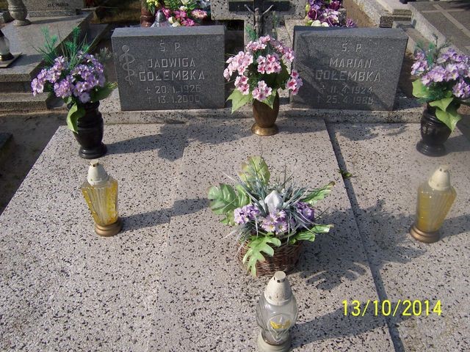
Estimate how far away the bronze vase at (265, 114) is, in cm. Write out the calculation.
Edge pixels: (276, 93), (276, 133)
Actual size ~ 17.7 cm
Apparent size = 133 - 93 = 40 px
Focal length ~ 450 px
Distance = focal length * actual size / apparent size = 450 * 17.7 / 40 = 199.1 cm
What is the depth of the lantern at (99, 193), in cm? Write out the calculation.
Edge pixels: (96, 159), (104, 236)
Actual size ~ 25.1 cm
Apparent size = sqrt((104 - 96)**2 + (236 - 159)**2) = 77 px
Distance = focal length * actual size / apparent size = 450 * 25.1 / 77 = 146.7 cm
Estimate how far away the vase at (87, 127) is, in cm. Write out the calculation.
Edge pixels: (85, 103), (92, 159)
Actual size ~ 23.5 cm
Apparent size = sqrt((92 - 85)**2 + (159 - 103)**2) = 56 px
Distance = focal length * actual size / apparent size = 450 * 23.5 / 56 = 188.8 cm
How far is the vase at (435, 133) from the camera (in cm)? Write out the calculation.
Edge pixels: (433, 107), (425, 155)
Actual size ~ 20.4 cm
Apparent size = sqrt((433 - 425)**2 + (155 - 107)**2) = 49 px
Distance = focal length * actual size / apparent size = 450 * 20.4 / 49 = 187.3 cm
